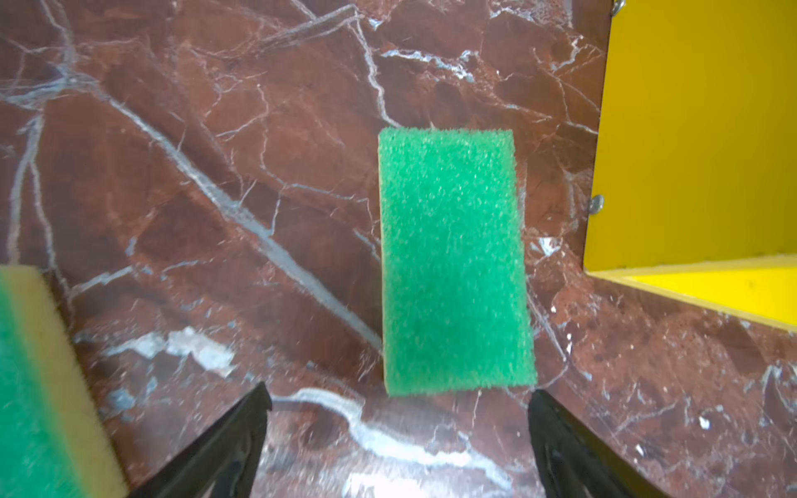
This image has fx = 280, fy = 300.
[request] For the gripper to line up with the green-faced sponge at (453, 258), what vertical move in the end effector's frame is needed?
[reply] Up by 2.6 cm
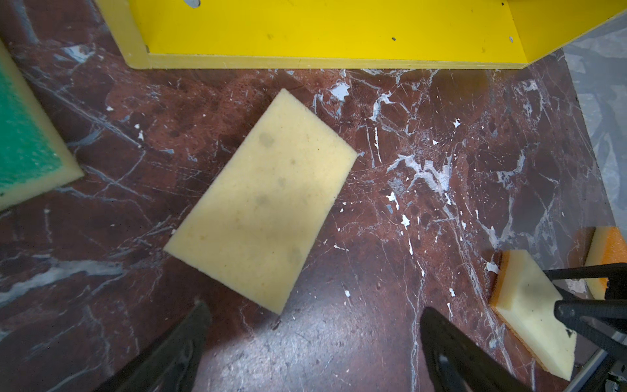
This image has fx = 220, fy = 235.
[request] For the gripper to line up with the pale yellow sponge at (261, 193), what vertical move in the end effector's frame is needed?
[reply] Up by 2.9 cm
